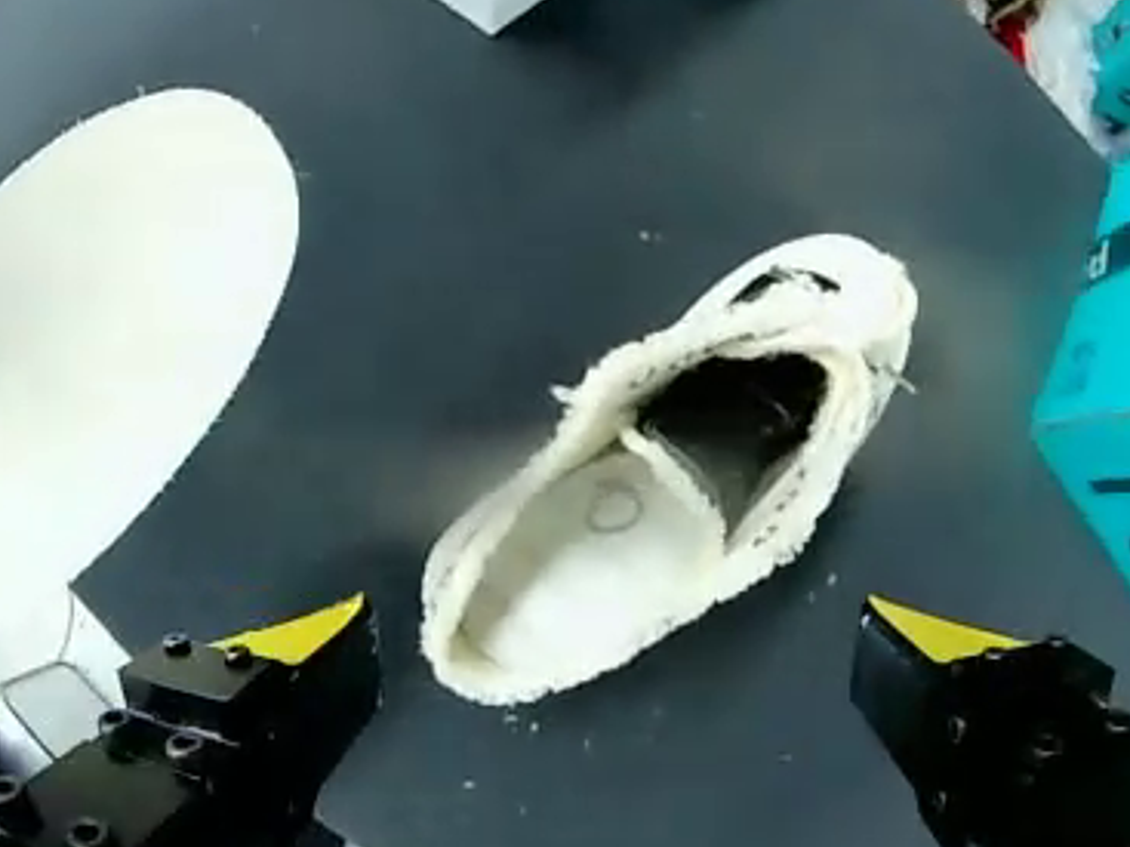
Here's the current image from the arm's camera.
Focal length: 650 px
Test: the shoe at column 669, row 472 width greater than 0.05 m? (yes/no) Yes
